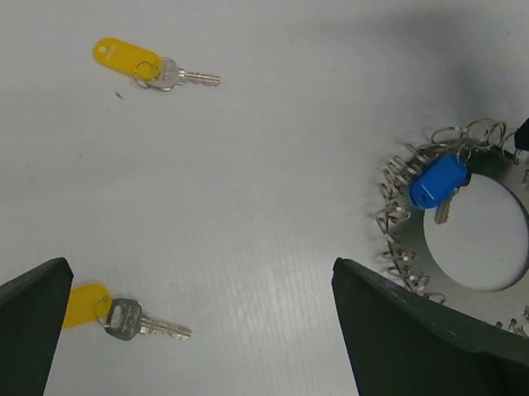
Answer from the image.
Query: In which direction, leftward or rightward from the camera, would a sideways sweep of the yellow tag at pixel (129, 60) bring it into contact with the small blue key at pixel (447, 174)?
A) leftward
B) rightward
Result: B
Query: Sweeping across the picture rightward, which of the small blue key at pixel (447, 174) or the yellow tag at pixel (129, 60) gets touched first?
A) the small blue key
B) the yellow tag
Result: B
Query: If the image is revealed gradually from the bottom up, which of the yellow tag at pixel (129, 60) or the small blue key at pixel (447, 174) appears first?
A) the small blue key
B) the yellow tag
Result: A
